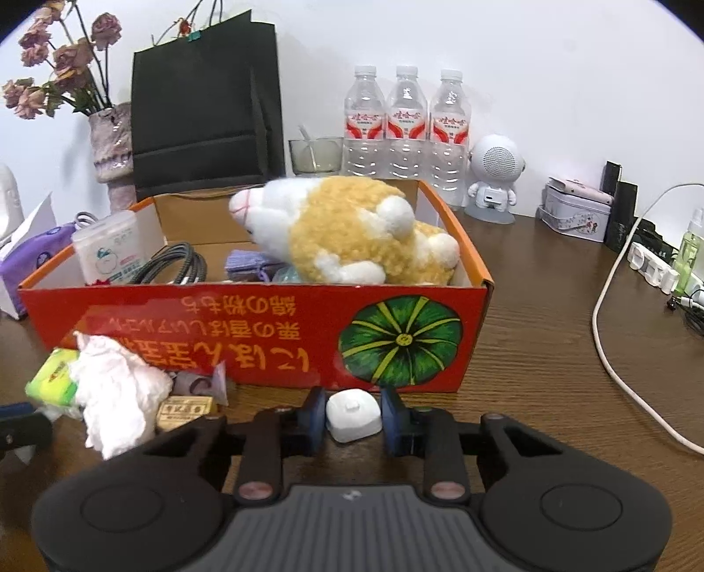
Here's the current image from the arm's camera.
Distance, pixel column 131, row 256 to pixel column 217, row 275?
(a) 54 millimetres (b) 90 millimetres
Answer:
(b) 90 millimetres
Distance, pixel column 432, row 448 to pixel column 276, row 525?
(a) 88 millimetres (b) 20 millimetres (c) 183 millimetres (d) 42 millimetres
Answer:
(d) 42 millimetres
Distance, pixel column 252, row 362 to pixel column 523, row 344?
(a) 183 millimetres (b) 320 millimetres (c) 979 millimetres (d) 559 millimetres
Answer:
(a) 183 millimetres
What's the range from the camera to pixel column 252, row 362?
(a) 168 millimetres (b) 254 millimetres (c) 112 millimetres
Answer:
(a) 168 millimetres
